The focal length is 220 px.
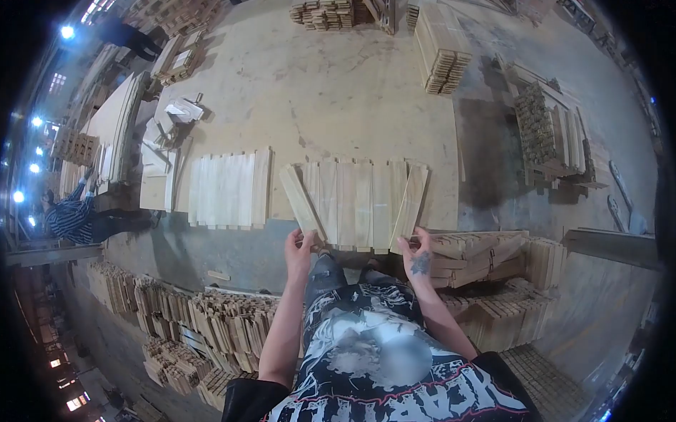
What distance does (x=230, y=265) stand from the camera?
1.525 m

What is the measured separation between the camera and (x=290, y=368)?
1.162ft

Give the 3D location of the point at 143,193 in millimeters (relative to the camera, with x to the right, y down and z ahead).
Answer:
(-871, -84, 691)

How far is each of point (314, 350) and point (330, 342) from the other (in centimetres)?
3.5

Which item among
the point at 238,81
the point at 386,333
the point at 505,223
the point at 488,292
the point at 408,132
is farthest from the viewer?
the point at 505,223

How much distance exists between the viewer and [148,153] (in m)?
0.642

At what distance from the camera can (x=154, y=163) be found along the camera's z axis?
638mm

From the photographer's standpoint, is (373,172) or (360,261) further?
(360,261)

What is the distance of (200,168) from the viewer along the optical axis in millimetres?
640

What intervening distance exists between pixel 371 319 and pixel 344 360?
107 mm

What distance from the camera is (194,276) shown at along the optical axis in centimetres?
155.8

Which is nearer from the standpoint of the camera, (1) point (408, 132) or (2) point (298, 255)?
(2) point (298, 255)

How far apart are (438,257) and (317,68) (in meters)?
1.013

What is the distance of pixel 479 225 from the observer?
129.1cm

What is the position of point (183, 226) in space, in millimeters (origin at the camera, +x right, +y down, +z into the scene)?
(-1356, 132, 1579)

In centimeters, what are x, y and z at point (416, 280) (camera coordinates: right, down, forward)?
(17.0, 14.9, 43.9)

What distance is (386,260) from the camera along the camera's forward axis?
4.385ft

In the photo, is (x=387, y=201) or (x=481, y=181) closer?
(x=387, y=201)

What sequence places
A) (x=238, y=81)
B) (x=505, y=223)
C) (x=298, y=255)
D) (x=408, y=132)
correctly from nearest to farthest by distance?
(x=298, y=255) → (x=408, y=132) → (x=238, y=81) → (x=505, y=223)

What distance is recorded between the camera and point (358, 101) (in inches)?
22.77

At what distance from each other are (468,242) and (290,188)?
3.125ft

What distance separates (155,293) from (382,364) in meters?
2.174

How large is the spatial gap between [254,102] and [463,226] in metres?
1.416
